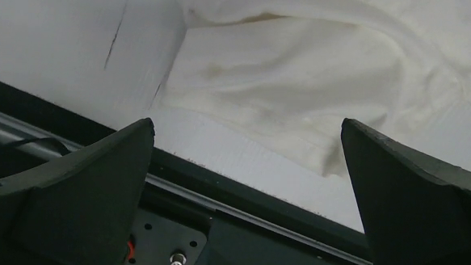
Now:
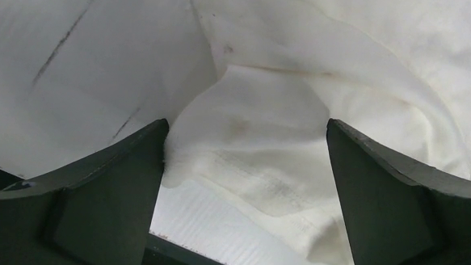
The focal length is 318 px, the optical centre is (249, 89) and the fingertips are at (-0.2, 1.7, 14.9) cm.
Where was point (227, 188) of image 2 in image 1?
[231, 121]
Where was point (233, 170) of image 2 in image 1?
[229, 105]
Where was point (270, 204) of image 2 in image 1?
[263, 127]
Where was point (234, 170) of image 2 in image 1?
[229, 105]
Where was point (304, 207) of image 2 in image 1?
[286, 123]
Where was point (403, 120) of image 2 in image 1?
[357, 40]
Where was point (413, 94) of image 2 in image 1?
[358, 17]
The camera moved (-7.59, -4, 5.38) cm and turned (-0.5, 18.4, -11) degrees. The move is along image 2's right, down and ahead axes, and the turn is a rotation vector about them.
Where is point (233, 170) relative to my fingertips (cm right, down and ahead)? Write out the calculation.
In image 1: (229, 105)
Lens distortion: small
Without the rotation = (229, 105) rotated by (0.5, -18.4, 11) degrees = (118, 89)
Parallax in x = 118 - 233 = -115 px
Pixels from centre = 118 - 249 = -131 px
Depth = (focal length * move right - pixels from centre * move ahead) / parallax = (318 * (-7.59) - (-131) * 5.38) / (-115) = (-2413.62 - (-704.78)) / (-115) = -1708.84 / (-115) = 14.9 cm
Right of the camera = (x - centre x) * depth / focal length = (233 - 249) * 14.9 / 318 = -0.7 cm
Down from the camera = (y - centre y) * depth / focal length = (170 - 89) * 14.9 / 318 = 3.8 cm
From the fingertips = (right, down, depth) - fingertips = (-0.7, 3.8, 14.9) - (-0.2, 1.7, 14.9) = (-0.5, 2.1, 0.0) cm
Between the fingers? maybe
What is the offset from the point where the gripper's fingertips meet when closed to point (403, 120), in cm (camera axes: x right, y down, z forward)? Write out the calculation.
In image 1: (357, 40)
Lens distortion: small
Without the rotation = (357, 40) rotated by (0.5, -18.4, 11) degrees = (259, 51)
Parallax in x = 259 - 403 = -144 px
Pixels from centre = 259 - 249 = 10 px
Depth = (focal length * move right - pixels from centre * move ahead) / parallax = (318 * (-7.59) - 10 * 5.38) / (-144) = (-2413.62 - 53.8) / (-144) = -2467.42 / (-144) = 17.1 cm
Right of the camera = (x - centre x) * depth / focal length = (403 - 249) * 17.1 / 318 = 8.3 cm
Down from the camera = (y - centre y) * depth / focal length = (120 - 89) * 17.1 / 318 = 1.7 cm
From the fingertips = (right, down, depth) - fingertips = (8.3, 1.7, 17.1) - (-0.2, 1.7, 14.9) = (8.5, 0.0, 2.2) cm
Between the fingers? no
